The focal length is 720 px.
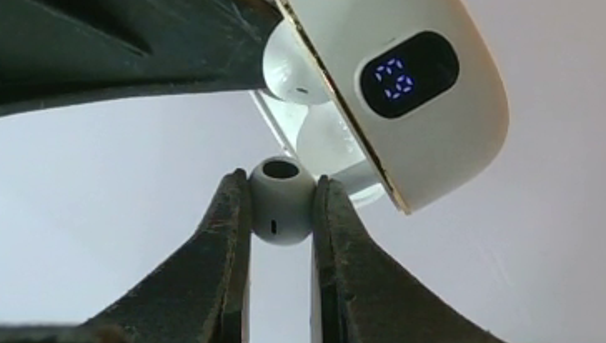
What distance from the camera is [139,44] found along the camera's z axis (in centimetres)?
15.8

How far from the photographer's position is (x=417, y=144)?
13.8 cm

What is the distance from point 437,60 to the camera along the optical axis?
135mm

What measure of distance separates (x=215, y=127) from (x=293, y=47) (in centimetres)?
48.8

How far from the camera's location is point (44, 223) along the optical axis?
646 mm

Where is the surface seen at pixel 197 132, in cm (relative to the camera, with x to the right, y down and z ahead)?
(-9.3, -3.5, 63.0)

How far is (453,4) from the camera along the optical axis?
13.6 centimetres

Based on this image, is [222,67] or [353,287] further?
[222,67]

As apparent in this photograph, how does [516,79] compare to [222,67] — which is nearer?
[222,67]

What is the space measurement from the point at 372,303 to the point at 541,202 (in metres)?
0.557

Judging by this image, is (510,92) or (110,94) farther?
(510,92)

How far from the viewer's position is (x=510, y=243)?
0.611 meters

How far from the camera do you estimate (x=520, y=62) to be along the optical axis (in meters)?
0.609

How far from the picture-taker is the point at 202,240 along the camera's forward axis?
0.105m

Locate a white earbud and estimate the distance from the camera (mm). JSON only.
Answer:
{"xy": [282, 200], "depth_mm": 135}

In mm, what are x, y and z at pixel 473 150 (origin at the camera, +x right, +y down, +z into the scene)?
(33, -4, 141)

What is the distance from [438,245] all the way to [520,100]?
0.462 ft

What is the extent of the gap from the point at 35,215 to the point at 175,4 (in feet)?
1.784
